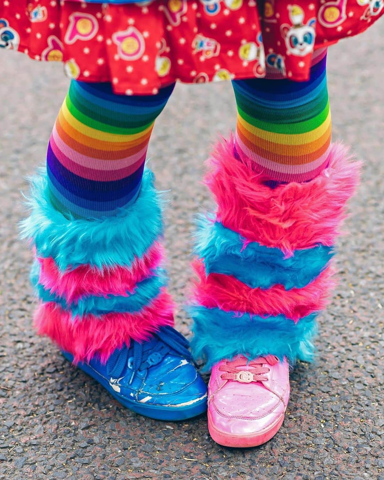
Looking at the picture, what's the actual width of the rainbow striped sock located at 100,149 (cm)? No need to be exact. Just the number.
11
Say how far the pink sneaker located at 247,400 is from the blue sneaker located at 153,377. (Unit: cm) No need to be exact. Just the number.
12
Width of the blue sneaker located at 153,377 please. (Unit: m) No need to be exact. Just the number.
0.11
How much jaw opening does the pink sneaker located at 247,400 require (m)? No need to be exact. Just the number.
0.10
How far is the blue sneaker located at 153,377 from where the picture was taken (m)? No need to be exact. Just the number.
1.16
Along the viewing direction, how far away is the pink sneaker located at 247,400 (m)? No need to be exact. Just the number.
1.12
